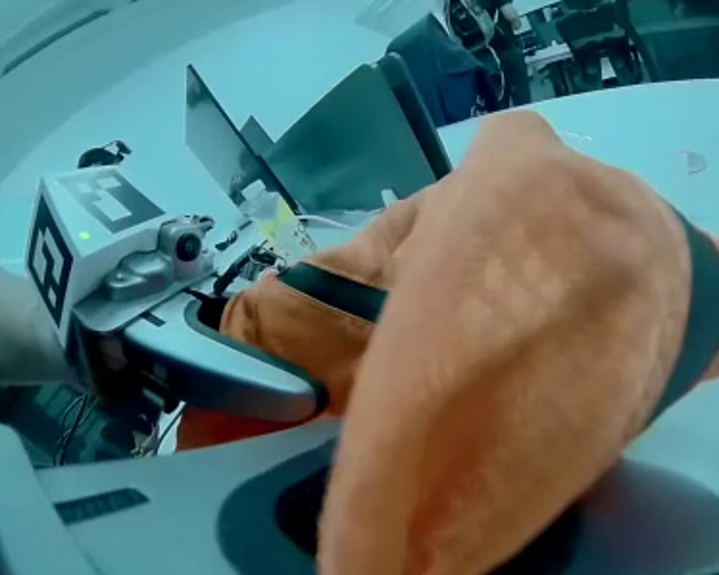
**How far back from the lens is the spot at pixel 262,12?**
About 2253 mm

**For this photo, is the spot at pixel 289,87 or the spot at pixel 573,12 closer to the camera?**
The spot at pixel 573,12

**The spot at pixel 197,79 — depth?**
About 452 mm

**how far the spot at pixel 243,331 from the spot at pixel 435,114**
About 1183 mm

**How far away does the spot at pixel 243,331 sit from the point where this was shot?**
About 163 mm

